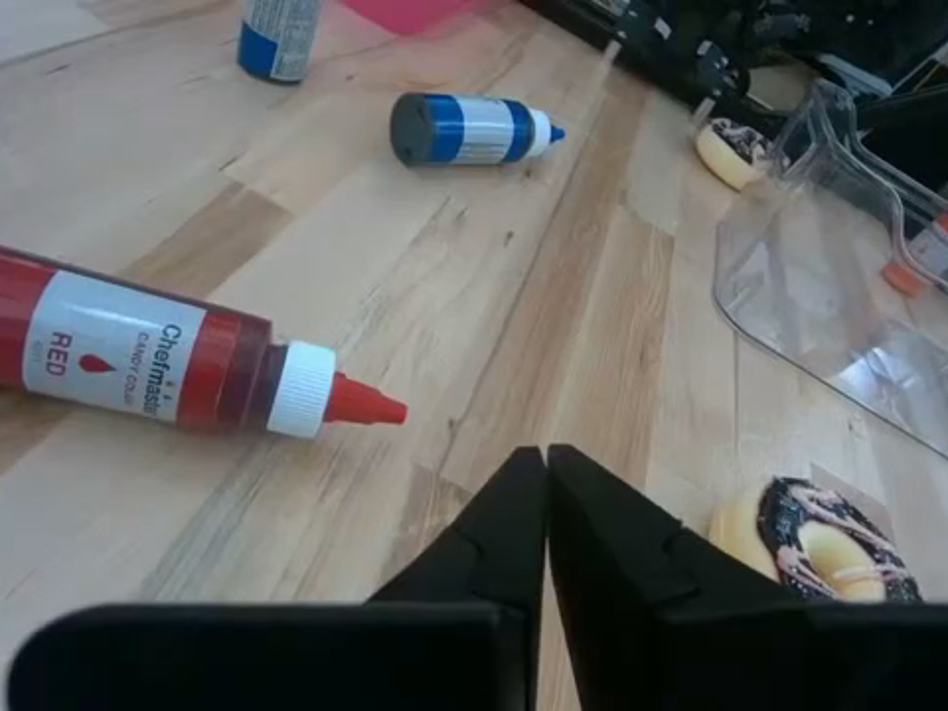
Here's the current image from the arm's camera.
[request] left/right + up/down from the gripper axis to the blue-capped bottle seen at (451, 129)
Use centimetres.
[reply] 3.2 centimetres left, 5.6 centimetres up.
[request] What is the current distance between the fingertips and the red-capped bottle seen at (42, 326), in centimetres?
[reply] 13.0 centimetres.
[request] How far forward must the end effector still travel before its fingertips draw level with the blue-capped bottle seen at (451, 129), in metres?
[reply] 0.245 metres.
